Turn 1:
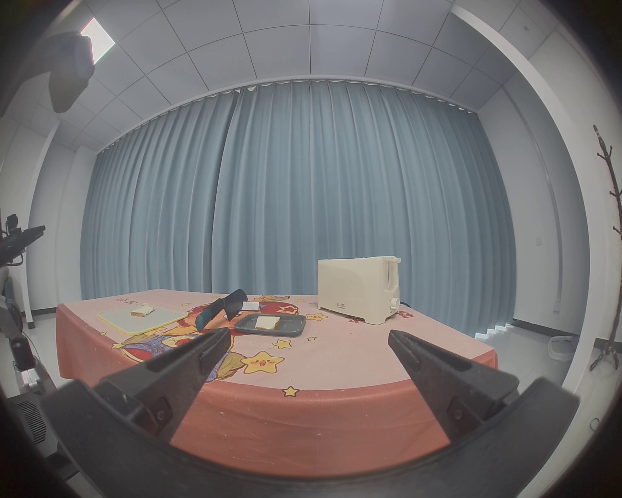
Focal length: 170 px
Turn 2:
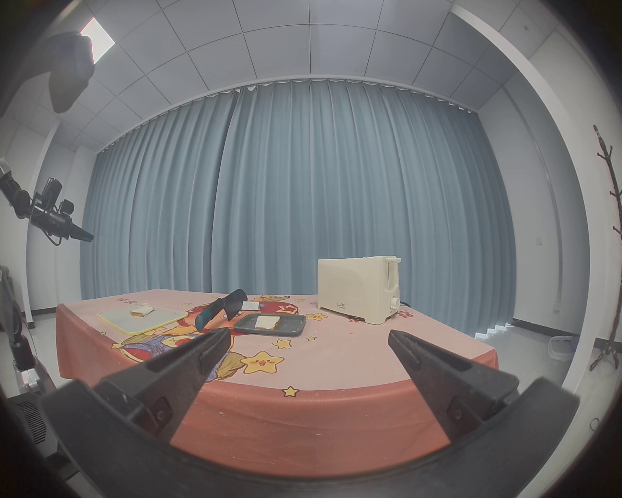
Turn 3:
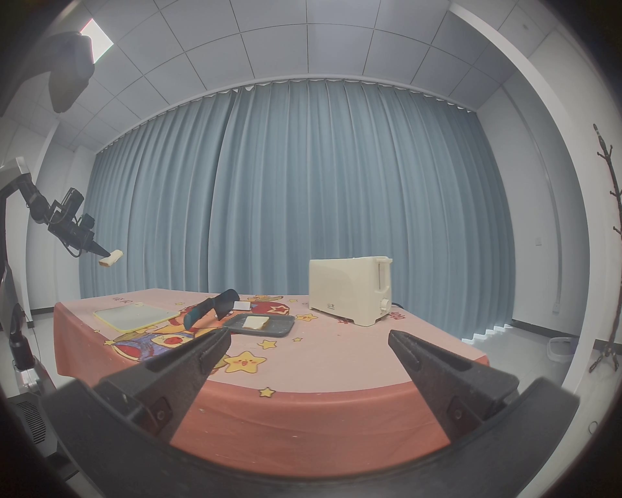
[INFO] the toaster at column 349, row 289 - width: 14.9 cm
